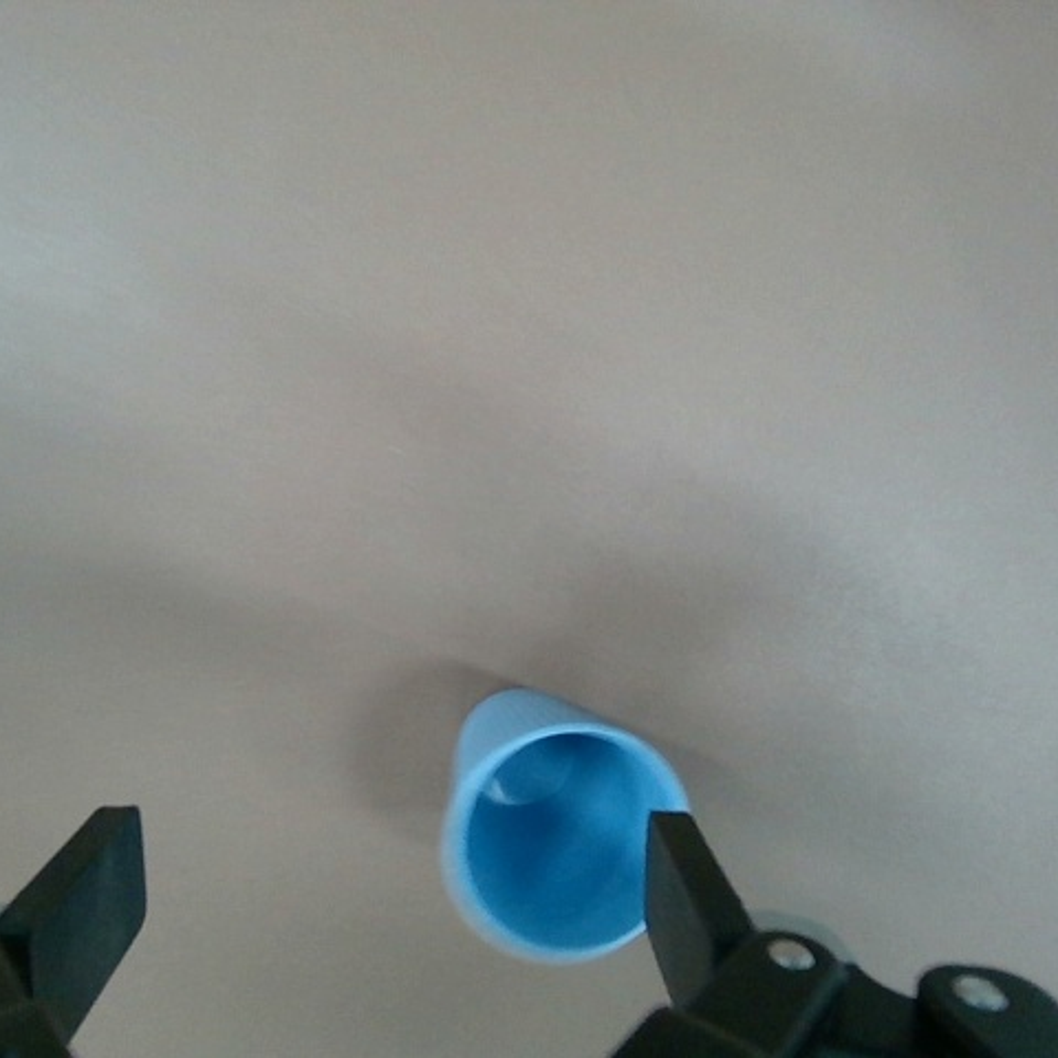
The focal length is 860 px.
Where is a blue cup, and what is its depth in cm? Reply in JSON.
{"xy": [556, 792], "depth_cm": 38.0}
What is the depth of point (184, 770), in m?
0.378
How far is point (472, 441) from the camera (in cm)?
37.9
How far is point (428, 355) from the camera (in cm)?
37.6
